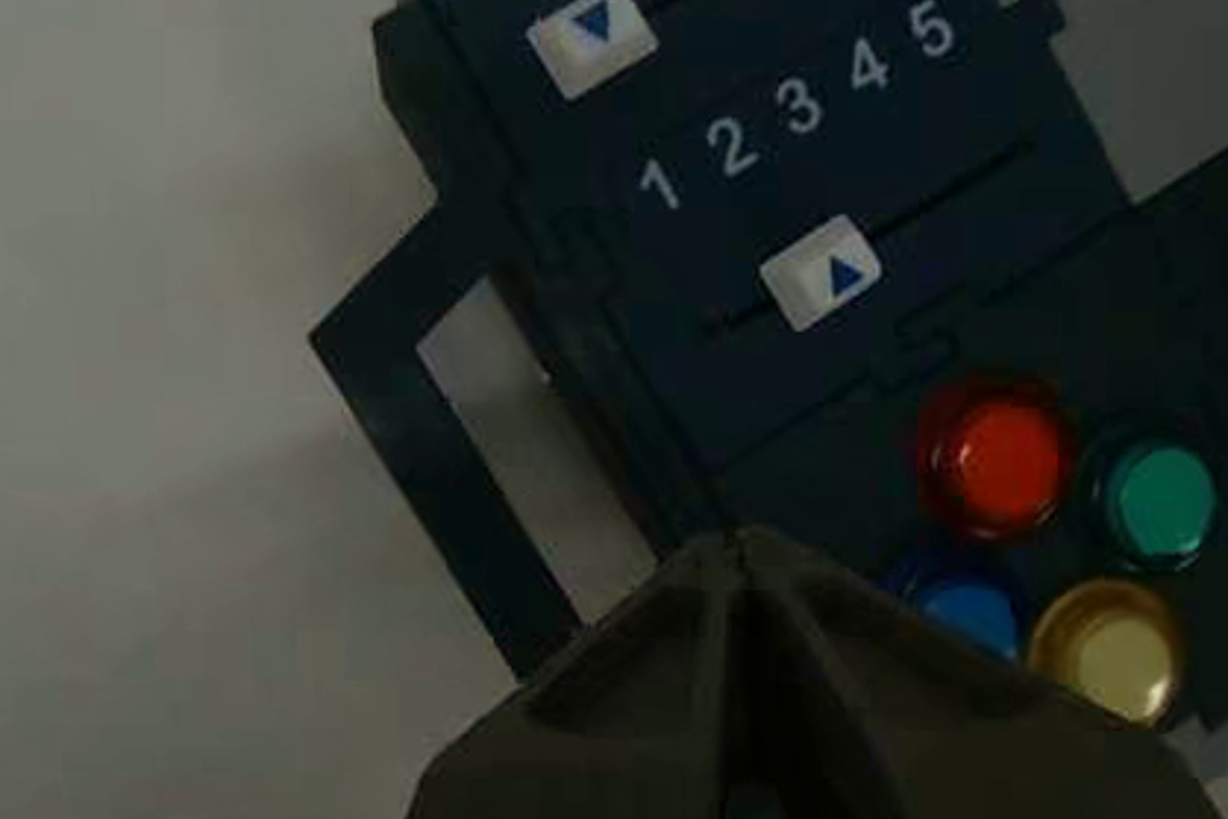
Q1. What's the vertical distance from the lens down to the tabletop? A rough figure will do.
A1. 310 millimeters

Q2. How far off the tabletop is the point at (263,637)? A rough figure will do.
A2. 0 millimeters

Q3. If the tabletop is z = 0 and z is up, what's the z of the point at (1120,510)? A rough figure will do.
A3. 92 millimeters

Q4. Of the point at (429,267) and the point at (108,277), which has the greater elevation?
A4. the point at (429,267)

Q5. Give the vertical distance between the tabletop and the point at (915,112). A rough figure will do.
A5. 83 millimeters

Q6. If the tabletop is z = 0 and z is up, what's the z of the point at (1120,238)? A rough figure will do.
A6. 83 millimeters

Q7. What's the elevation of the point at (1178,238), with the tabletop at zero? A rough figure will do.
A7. 83 millimeters

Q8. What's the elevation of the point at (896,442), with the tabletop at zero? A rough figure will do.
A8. 84 millimeters

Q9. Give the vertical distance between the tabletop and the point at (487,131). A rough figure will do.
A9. 84 millimeters

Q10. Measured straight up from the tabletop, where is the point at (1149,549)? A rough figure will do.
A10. 93 millimeters

